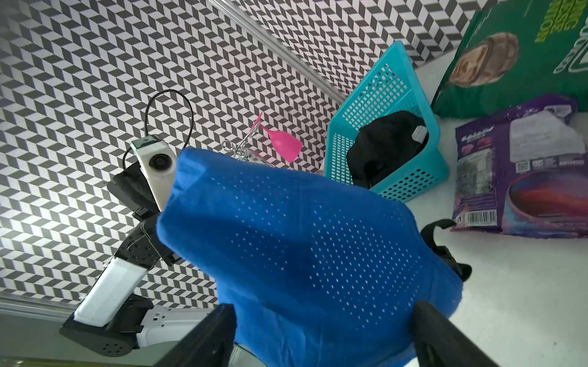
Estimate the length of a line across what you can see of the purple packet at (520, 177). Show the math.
Actual span ~ 15.8 cm
Edges: (520, 104), (520, 235)
Span in the image = 235 - 104 = 131 px
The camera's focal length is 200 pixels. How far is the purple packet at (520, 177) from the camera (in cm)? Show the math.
Distance = focal length * actual span / span in the image = 200 * 15.8 / 131 = 24.1 cm
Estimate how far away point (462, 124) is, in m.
0.350
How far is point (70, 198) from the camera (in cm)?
57.8
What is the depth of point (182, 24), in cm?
61.3
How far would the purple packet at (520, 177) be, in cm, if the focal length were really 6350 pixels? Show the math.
Distance = focal length * actual span / span in the image = 6350 * 15.8 / 131 = 765.9 cm
